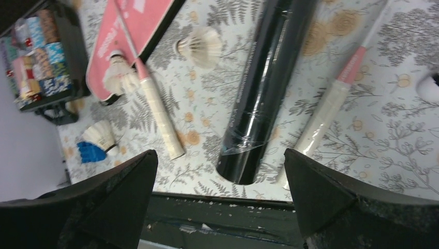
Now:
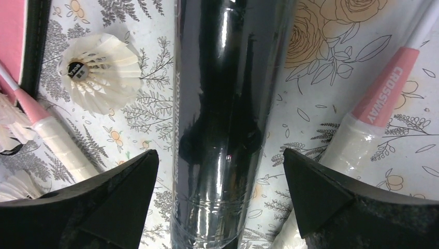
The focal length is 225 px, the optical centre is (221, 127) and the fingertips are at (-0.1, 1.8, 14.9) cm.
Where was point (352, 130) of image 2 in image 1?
[333, 85]
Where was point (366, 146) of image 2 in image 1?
[340, 93]
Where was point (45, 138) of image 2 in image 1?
[145, 89]
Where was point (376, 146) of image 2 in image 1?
[346, 97]
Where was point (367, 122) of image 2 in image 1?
[341, 80]
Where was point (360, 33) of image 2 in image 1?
[342, 40]
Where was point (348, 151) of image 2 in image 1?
[330, 96]
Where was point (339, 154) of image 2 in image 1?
[326, 98]
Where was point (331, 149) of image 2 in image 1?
[322, 99]
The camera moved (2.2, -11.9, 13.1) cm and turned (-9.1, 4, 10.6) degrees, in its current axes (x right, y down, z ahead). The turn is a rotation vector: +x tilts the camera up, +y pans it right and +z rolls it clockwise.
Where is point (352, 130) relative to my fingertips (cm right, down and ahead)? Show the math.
Match in image 1: (333, 85)
Lens distortion: small
Without the rotation = (333, 85) rotated by (9.1, -4, -10.6) degrees = (306, 29)
Shift in y = 29 − 130 = -101 px
Pixels from centre = 29 − 127 = -98 px
Depth = (focal length × move down − pixels from centre × move ahead) ÷ shift = (225 × (-11.9) − (-98) × 13.1) ÷ (-101) = (-2677.5 − (-1283.8)) ÷ (-101) = -1393.7 ÷ (-101) = 13.8 cm
Right of the camera = (x − centre x) × depth ÷ focal length = (352 − 221) × 13.8 ÷ 225 = 8.0 cm
Down from the camera = (y − centre y) × depth ÷ focal length = (130 − 127) × 13.8 ÷ 225 = 0.2 cm
Offset = (right, down, depth) − fingertips = (8.0, 0.2, 13.8) − (-0.1, 1.8, 14.9) = (8.1, -1.6, -1.1) cm
If I closed now, would that point be between the fingertips? no
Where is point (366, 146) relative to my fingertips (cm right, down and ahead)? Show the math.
Match in image 1: (340, 93)
Lens distortion: small
Without the rotation = (340, 93) rotated by (9.1, -4, -10.6) degrees = (314, 37)
Shift in y = 37 − 146 = -109 px
Pixels from centre = 37 − 127 = -90 px
Depth = (focal length × move down − pixels from centre × move ahead) ÷ shift = (225 × (-11.9) − (-90) × 13.1) ÷ (-109) = (-2677.5 − (-1179)) ÷ (-109) = -1498.5 ÷ (-109) = 13.7 cm
Right of the camera = (x − centre x) × depth ÷ focal length = (366 − 221) × 13.7 ÷ 225 = 8.8 cm
Down from the camera = (y − centre y) × depth ÷ focal length = (146 − 127) × 13.7 ÷ 225 = 1.2 cm
Offset = (right, down, depth) − fingertips = (8.8, 1.2, 13.7) − (-0.1, 1.8, 14.9) = (8.9, -0.6, -1.2) cm
If I closed now, would that point be between the fingertips? no
